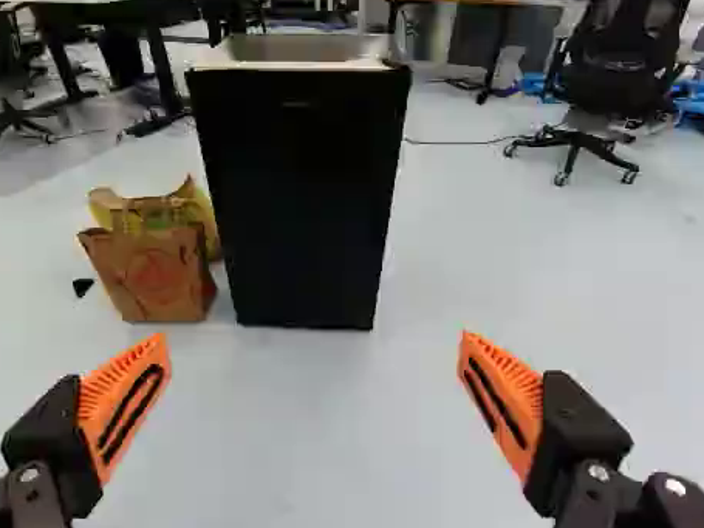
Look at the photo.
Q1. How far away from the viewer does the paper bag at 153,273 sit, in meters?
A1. It's about 1.10 m away.

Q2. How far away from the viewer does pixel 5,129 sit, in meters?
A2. It's about 2.14 m away.

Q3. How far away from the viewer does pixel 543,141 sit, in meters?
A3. It's about 2.26 m away.

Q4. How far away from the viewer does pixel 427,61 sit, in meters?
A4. It's about 3.51 m away.

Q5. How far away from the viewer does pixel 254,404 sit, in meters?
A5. It's about 1.00 m away.

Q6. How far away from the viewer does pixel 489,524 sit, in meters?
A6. It's about 0.84 m away.

